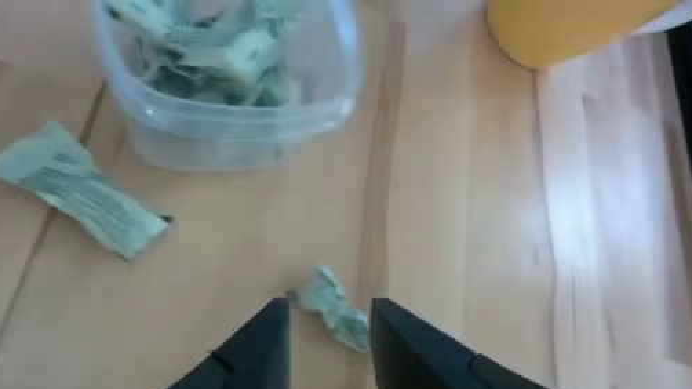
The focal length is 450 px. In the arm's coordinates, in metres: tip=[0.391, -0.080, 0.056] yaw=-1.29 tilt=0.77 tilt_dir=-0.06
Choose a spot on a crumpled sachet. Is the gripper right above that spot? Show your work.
Crumpled sachet: at (332, 306)
Where the gripper would land: (269, 355)
Gap right in the picture ≈ 0.021 m
Gap up in the picture ≈ 0.017 m
Picture right, in the arm's axes = (cos(yaw), sin(yaw)) = (cos(-1.29), sin(-1.29)) = (0.277, -0.961)
Picture up, in the arm's axes = (-sin(yaw), cos(yaw)) = (0.961, 0.277)
Move = gap right × picture right + gap up × picture up = 0.021 × (0.277, -0.961) + 0.017 × (0.961, 0.277) = (0.022, -0.015) m
New position = tip + move = (0.391, -0.080) + (0.022, -0.015) = (0.413, -0.095) m
Length of the move = √(0.022² + (-0.015)²) = 0.027 m
Lined up (within 0.02 m)? 0.027 ≥ 0.02, so no
